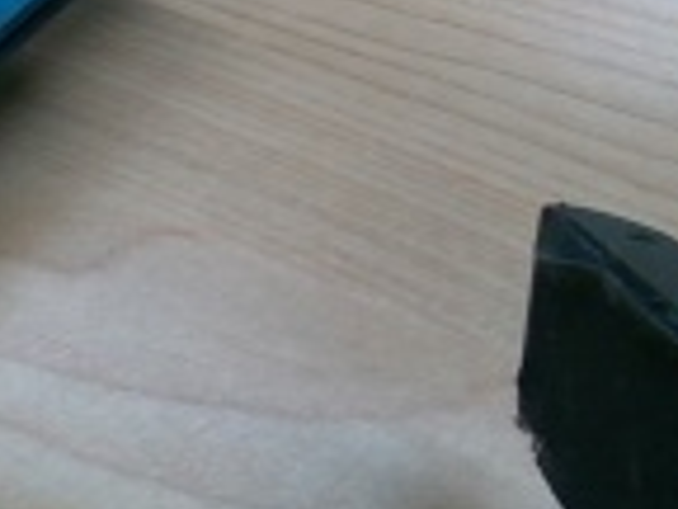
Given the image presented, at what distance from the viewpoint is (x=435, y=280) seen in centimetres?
14.7

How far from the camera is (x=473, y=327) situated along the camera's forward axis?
144mm

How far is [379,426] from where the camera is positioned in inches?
5.38

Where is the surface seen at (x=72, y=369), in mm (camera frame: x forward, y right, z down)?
(137, -37, 16)

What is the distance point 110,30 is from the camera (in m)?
0.165

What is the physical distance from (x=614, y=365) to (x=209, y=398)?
0.063m

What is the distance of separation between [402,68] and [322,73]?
0.041 feet

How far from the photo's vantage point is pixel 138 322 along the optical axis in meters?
0.141

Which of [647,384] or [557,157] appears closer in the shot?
[647,384]

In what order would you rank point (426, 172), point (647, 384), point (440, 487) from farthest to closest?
point (426, 172)
point (440, 487)
point (647, 384)

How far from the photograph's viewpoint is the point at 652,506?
3.34 inches

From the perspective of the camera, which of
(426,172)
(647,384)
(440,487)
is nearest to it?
(647,384)

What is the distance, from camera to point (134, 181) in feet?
0.498

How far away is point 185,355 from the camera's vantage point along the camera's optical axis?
13.9cm

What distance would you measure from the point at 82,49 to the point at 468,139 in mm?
63

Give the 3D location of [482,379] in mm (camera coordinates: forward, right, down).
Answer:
(141, 18, 16)

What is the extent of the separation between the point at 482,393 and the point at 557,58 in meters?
0.058

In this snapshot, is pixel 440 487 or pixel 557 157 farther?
pixel 557 157

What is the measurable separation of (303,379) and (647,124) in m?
0.066

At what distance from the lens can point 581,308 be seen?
0.093 meters

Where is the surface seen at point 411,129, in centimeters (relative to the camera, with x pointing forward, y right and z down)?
(15.9, 1.0, -1.9)
